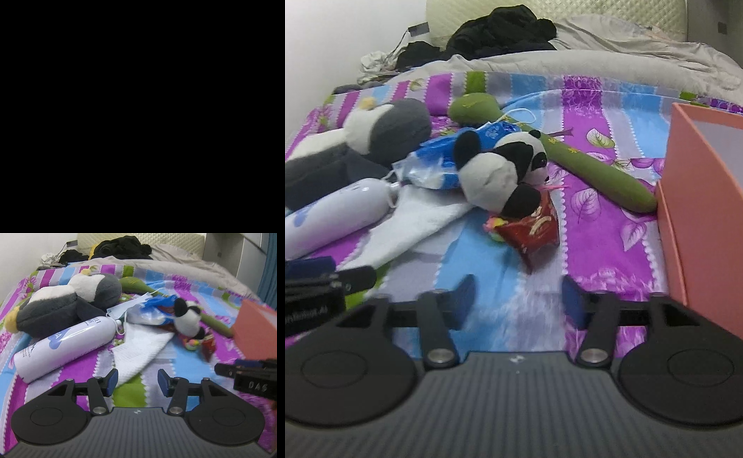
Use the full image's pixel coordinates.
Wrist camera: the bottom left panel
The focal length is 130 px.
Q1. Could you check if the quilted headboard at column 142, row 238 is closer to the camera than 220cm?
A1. yes

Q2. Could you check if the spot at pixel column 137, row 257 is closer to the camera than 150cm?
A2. yes

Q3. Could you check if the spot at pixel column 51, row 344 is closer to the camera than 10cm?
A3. no

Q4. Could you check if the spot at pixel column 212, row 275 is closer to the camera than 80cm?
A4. yes

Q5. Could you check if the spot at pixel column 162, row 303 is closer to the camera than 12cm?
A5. no

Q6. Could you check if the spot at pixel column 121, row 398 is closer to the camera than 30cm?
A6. yes

